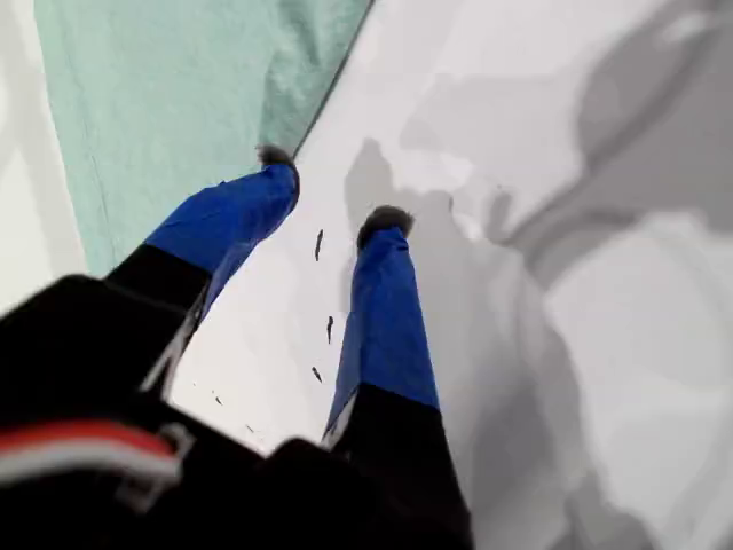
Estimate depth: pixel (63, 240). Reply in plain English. The distance from the camera to pixel (63, 240) is 31.0 centimeters.
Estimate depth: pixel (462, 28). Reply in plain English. The distance from the camera to pixel (462, 28) is 17.4 centimeters.
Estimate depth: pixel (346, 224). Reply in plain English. The distance from the camera to pixel (346, 224) is 20.2 centimeters.
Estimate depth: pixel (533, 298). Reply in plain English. The distance from the camera to pixel (533, 298) is 16.7 centimeters.
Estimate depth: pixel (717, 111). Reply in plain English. The distance from the camera to pixel (717, 111) is 14.0 centimeters.
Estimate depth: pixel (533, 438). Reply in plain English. The distance from the camera to pixel (533, 438) is 17.0 centimeters.
